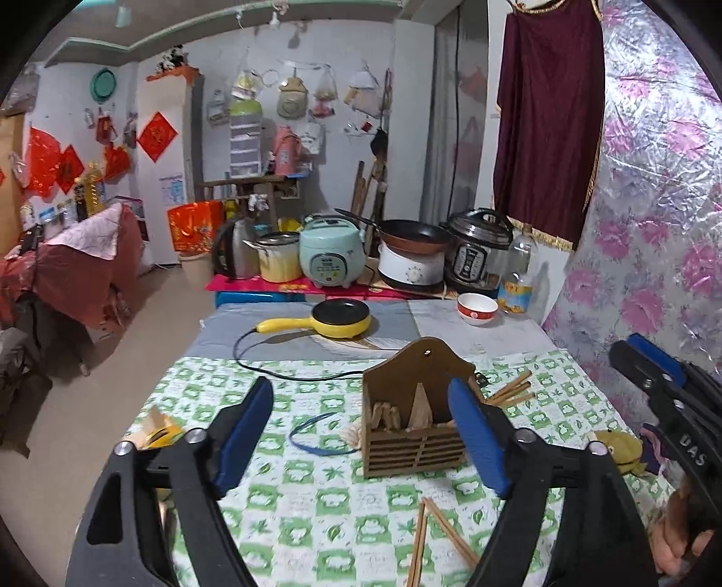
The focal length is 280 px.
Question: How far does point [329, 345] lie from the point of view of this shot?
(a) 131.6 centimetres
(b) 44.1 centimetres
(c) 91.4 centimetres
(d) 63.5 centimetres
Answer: d

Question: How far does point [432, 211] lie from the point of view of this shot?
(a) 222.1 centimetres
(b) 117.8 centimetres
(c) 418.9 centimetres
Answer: a

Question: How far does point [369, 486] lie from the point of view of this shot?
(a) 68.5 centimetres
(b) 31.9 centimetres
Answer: b

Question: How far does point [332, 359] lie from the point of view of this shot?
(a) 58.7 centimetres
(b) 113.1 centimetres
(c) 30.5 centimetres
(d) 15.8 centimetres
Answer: a

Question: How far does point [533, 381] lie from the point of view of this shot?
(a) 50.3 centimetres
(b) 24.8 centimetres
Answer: a

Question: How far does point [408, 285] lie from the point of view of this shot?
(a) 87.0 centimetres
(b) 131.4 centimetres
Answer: a

